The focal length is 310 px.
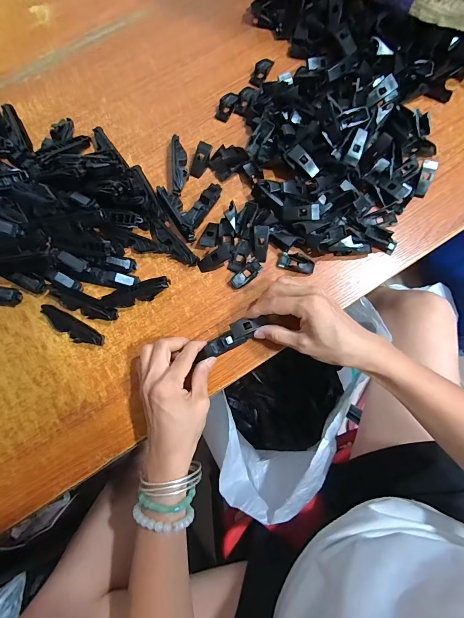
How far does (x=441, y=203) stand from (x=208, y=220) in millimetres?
289

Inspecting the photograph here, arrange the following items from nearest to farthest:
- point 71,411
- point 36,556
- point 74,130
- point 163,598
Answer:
point 163,598
point 71,411
point 74,130
point 36,556

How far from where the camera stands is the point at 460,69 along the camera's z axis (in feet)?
1.303

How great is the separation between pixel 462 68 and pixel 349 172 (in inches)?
8.32

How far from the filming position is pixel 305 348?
30.1 centimetres

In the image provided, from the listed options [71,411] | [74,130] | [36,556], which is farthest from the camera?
[36,556]

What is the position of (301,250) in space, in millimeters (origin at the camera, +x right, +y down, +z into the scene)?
(83, -70, 374)

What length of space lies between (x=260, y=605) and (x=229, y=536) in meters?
0.090

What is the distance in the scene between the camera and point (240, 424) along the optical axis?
27.58 inches

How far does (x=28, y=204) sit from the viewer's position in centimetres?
35.5

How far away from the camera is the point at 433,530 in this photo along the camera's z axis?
1.063 feet

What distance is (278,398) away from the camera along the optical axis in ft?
2.378

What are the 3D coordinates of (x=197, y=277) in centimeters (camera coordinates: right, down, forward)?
(-4.1, -3.8, 37.1)

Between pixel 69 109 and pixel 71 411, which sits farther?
pixel 69 109

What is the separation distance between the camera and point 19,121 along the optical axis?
1.327 ft

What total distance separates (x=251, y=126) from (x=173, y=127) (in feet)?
0.338

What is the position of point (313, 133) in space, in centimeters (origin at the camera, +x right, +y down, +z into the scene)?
(9.5, -20.6, 36.8)

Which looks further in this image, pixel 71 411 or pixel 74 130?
pixel 74 130

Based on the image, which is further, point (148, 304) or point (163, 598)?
point (148, 304)

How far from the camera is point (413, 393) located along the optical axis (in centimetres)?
29.5

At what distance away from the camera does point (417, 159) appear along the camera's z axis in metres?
0.385

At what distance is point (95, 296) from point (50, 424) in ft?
0.482

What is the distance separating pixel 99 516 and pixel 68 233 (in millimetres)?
338
